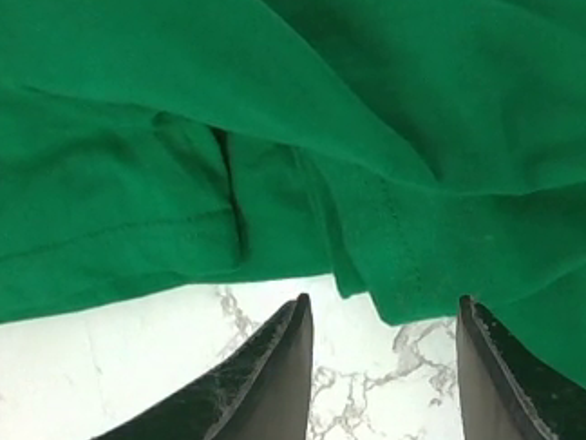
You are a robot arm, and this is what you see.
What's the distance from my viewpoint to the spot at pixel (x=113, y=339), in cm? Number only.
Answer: 29.6
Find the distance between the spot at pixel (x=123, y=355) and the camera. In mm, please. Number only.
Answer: 296
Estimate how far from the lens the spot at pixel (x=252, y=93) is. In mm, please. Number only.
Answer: 186
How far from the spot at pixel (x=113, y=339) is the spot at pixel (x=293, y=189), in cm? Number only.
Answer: 10.4
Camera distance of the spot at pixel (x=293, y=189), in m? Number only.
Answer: 0.248
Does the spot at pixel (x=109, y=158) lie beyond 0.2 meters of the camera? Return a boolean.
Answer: True
